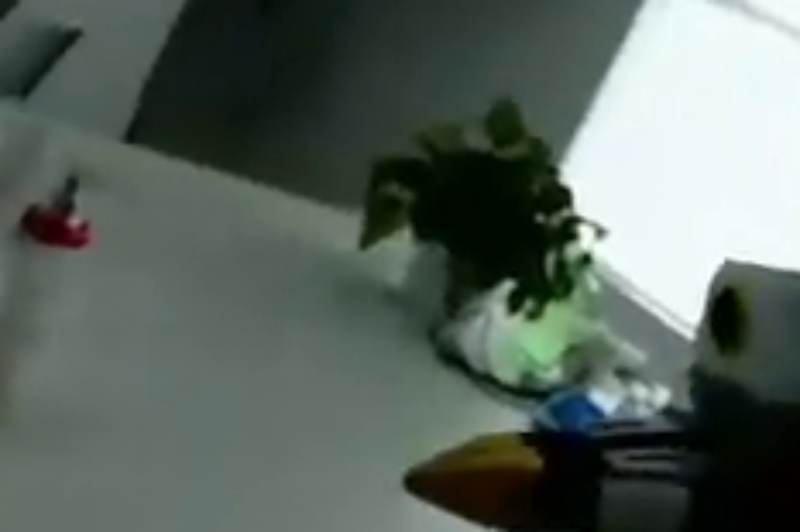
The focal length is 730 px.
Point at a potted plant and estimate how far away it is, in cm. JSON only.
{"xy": [478, 193], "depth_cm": 110.6}
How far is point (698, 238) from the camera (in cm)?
217.3
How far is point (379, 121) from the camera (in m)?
2.954
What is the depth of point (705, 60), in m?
2.156
